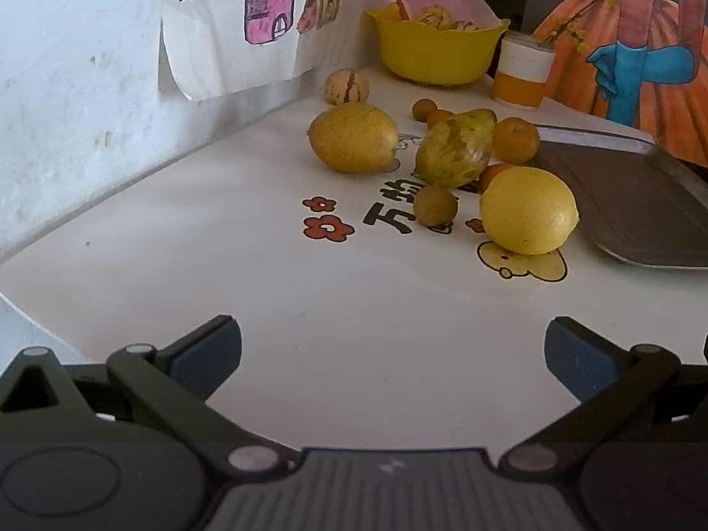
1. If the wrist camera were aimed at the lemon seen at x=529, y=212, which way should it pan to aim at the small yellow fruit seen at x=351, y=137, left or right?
left
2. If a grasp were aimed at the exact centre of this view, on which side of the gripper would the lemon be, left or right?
right
